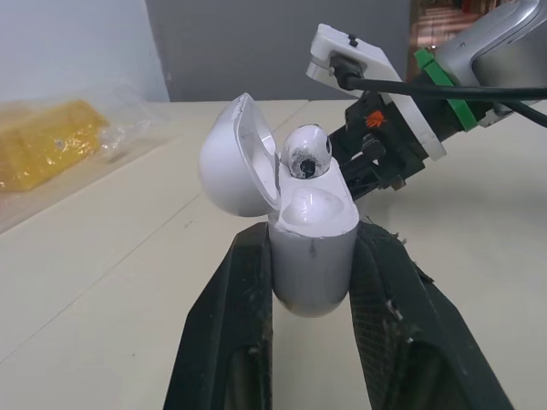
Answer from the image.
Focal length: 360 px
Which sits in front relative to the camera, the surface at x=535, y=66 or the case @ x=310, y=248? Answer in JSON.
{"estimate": "case @ x=310, y=248"}

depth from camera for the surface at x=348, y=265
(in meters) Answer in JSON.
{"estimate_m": 0.083}

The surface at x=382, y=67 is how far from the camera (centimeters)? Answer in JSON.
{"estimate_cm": 20.1}

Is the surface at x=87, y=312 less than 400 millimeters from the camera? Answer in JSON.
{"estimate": true}

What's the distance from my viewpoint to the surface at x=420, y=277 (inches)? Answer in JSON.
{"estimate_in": 2.7}

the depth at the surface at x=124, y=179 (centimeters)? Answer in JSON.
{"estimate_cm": 45.2}

